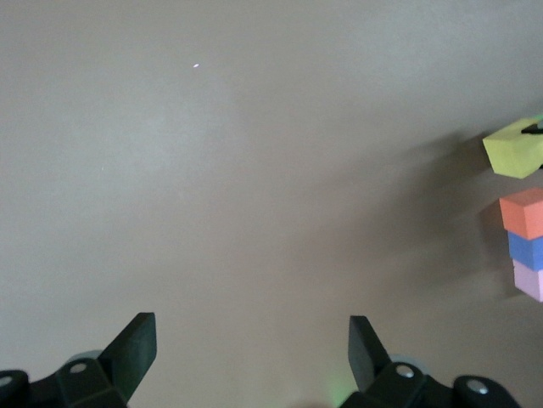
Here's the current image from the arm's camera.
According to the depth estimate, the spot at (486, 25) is 50 cm from the camera.
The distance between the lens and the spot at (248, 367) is 66 cm.
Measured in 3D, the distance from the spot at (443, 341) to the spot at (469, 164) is 35 cm.
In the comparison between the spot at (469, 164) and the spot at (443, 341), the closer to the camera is the spot at (469, 164).
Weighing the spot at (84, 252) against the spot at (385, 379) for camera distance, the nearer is the spot at (385, 379).
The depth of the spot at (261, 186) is 57 cm.
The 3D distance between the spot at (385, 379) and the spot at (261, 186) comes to 47 cm.
